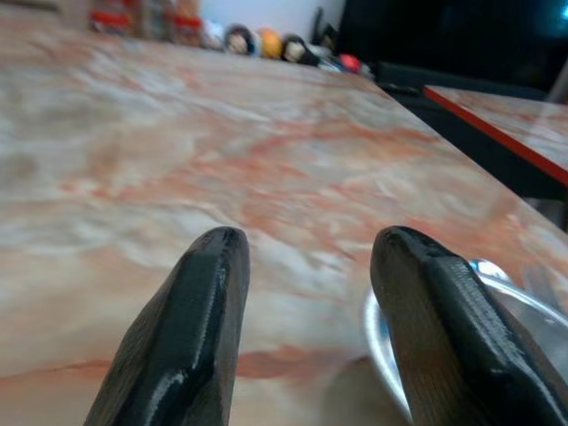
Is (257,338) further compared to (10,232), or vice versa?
(10,232)

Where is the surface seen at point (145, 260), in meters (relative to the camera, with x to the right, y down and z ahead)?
(-0.089, 0.031, 0.259)

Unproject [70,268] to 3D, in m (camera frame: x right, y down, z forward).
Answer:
(-0.128, 0.034, 0.241)

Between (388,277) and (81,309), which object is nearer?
(388,277)

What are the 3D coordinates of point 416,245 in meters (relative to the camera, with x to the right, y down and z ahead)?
(0.027, 0.007, 0.083)

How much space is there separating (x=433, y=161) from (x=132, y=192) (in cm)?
37.7

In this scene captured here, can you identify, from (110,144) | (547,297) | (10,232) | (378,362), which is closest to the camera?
(378,362)

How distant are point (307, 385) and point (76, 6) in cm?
126.6

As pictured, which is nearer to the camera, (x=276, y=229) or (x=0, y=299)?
(x=0, y=299)

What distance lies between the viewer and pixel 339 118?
0.603m

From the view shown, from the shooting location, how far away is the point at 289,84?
727 mm

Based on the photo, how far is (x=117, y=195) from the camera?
31.8cm

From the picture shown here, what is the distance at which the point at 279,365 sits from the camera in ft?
0.694

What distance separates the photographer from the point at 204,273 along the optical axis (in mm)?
71

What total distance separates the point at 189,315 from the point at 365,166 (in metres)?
0.425

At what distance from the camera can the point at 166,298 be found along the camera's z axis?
66mm

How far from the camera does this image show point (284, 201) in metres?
0.361

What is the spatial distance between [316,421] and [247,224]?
161mm

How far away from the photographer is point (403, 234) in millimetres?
89

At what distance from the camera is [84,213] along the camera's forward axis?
0.288 metres

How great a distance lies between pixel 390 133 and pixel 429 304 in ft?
1.812

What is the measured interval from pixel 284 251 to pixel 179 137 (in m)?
0.210

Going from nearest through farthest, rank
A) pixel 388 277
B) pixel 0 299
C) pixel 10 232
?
pixel 388 277
pixel 0 299
pixel 10 232
